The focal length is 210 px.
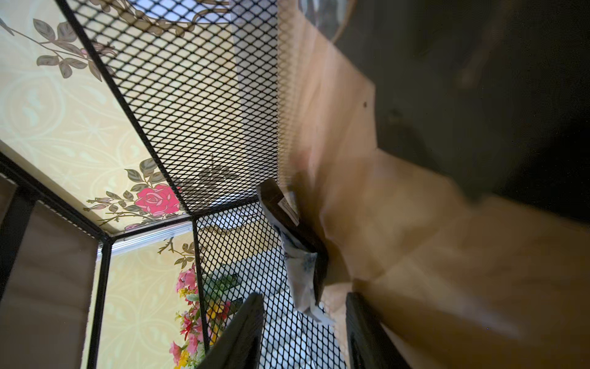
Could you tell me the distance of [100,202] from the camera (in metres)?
0.476

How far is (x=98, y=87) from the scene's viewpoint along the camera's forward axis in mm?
317

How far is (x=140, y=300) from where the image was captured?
0.525 metres

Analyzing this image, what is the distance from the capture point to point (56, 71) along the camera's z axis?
286 millimetres

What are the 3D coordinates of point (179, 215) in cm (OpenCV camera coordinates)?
(-36.1, 8.2, 61.5)

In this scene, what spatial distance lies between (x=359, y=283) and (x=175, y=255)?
2.120 feet

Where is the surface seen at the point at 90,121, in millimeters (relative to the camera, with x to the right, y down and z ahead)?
(-353, -100, 347)

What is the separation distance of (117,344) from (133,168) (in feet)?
1.257

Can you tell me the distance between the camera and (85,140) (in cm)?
36.6

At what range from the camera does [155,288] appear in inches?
21.35

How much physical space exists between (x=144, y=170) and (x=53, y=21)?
26.1 cm

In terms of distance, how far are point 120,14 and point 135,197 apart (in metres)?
0.378

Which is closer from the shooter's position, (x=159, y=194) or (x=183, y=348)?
(x=183, y=348)

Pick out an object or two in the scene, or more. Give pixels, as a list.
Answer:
- whitish sachet (300, 274)
- dark sachet (288, 211)

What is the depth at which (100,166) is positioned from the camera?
41.3 cm

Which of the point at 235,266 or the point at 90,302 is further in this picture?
the point at 235,266

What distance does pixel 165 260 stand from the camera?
22.83 inches
